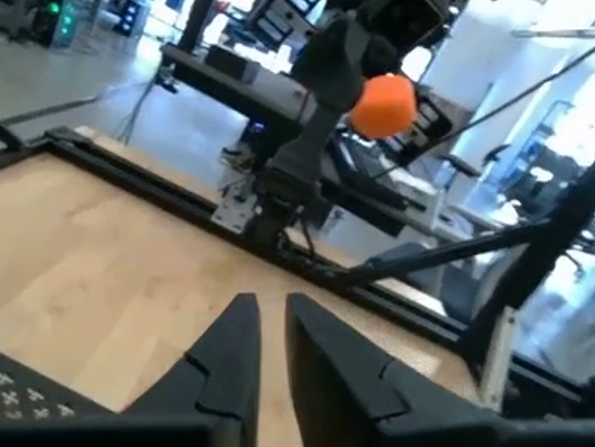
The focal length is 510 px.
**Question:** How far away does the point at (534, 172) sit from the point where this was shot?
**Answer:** 4.896 m

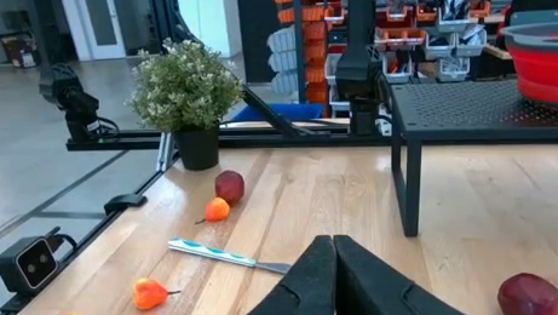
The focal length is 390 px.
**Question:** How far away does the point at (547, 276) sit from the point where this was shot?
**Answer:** 0.374 m

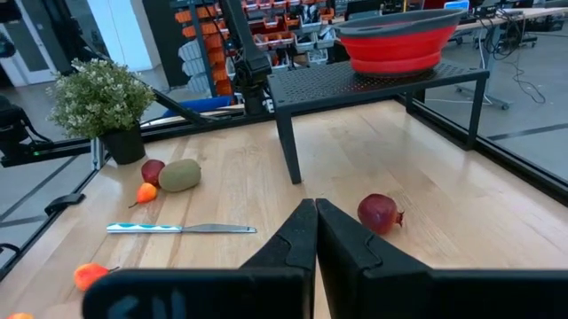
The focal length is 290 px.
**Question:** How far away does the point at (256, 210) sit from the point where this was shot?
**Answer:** 0.430 m

